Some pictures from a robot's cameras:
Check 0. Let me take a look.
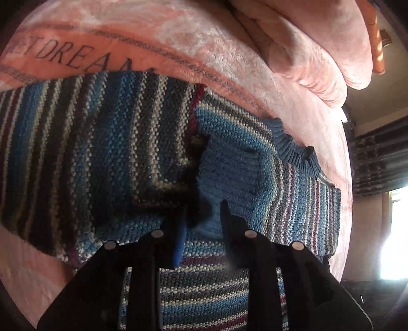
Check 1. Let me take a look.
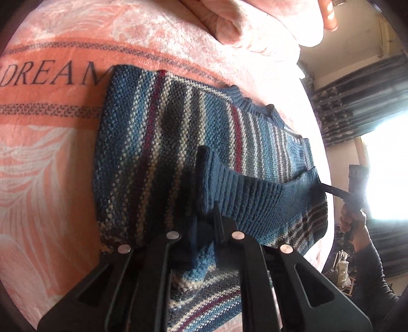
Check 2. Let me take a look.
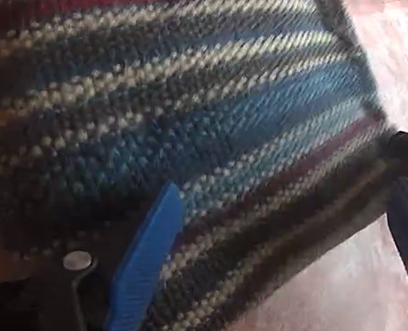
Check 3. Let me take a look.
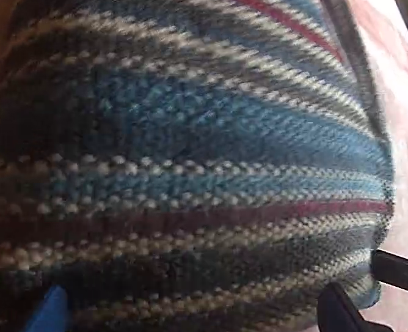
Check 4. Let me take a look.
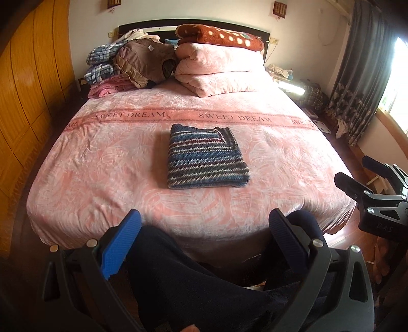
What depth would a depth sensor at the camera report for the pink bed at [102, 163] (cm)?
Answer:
around 49.5 cm
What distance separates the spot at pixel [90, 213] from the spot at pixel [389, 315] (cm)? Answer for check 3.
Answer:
around 28.1 cm
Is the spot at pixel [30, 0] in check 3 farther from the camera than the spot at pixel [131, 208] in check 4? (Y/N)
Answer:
N
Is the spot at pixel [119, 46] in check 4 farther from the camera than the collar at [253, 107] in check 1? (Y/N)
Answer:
Y
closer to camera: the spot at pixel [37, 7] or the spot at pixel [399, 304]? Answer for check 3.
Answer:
the spot at pixel [37, 7]
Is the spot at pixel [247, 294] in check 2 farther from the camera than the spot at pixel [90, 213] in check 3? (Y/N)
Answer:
Y
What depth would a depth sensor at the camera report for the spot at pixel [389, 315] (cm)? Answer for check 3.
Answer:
around 27.3 cm
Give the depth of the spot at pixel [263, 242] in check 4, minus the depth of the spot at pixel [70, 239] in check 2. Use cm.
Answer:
39.1 cm
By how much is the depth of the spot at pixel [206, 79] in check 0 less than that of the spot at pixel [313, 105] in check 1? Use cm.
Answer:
180.8 cm
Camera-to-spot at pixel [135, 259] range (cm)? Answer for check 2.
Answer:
around 9.7 cm
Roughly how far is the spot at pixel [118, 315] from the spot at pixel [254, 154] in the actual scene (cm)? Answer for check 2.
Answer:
around 11.2 cm
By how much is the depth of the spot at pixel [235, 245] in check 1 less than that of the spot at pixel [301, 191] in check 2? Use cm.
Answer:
12.2 cm
